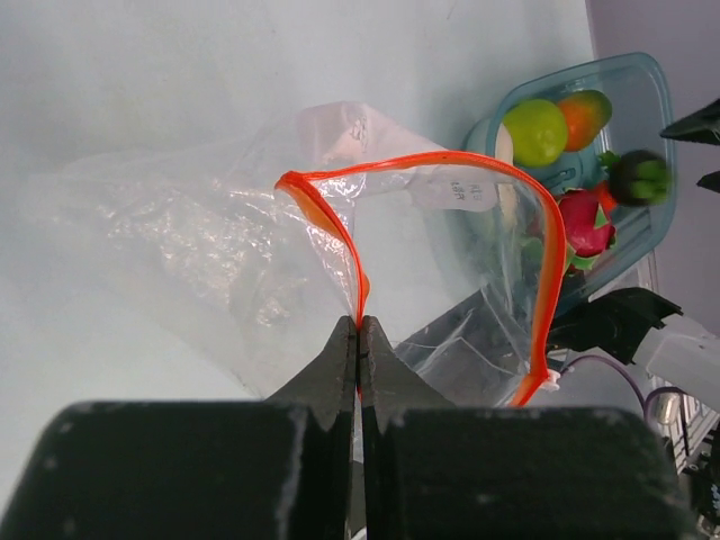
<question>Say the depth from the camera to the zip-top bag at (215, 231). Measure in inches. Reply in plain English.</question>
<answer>From the viewpoint of this photo, the zip-top bag at (215, 231) is 13.8 inches away.</answer>
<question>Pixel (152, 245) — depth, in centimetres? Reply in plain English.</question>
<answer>From the viewpoint of this photo, pixel (152, 245) is 32.9 centimetres away.</answer>
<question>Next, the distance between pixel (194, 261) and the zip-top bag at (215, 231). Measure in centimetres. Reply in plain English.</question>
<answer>From pixel (194, 261) to the zip-top bag at (215, 231) it is 2.9 centimetres.</answer>
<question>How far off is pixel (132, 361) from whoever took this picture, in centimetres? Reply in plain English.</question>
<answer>The distance between the lens and pixel (132, 361) is 32.8 centimetres.</answer>
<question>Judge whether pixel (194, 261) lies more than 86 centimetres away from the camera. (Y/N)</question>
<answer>N.</answer>
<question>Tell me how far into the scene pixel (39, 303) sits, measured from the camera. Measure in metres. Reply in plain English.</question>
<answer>Looking through the camera, pixel (39, 303) is about 0.294 metres away.</answer>
